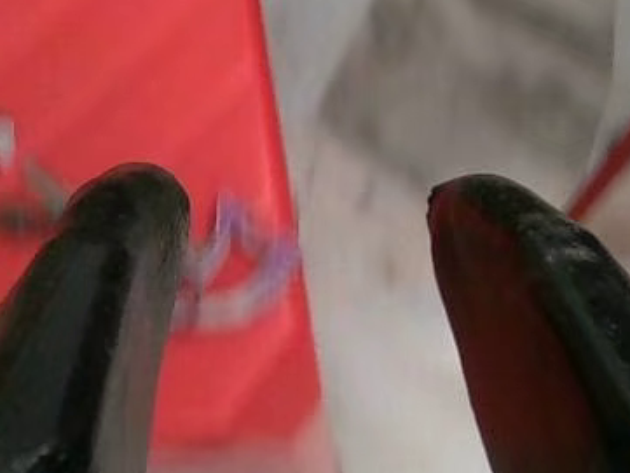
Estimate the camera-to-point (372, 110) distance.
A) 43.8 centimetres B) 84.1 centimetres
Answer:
B
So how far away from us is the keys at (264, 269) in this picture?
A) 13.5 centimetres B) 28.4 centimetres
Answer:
B
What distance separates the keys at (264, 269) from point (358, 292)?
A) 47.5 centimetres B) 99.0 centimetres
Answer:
A
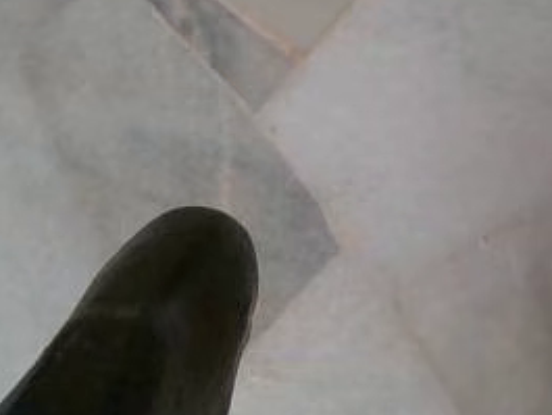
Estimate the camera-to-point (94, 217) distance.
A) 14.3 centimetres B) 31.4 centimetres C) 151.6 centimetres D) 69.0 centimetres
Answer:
D
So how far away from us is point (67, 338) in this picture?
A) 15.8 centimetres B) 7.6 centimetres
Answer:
B
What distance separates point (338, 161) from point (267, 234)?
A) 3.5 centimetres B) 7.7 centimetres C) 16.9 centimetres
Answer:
B
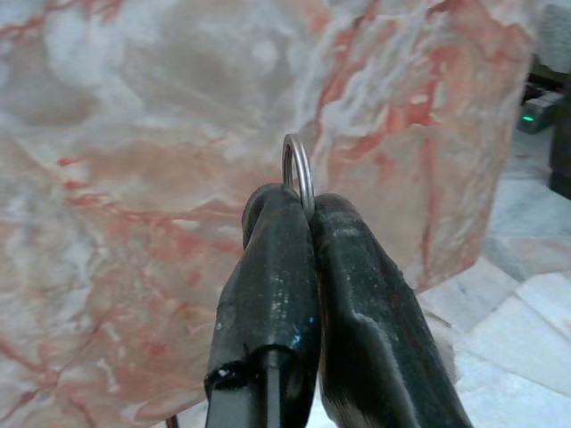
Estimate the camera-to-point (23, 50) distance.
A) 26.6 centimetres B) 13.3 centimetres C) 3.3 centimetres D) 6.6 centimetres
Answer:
A
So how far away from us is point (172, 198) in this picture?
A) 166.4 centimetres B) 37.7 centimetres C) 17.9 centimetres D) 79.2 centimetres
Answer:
B
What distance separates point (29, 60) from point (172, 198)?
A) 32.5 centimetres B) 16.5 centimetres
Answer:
B
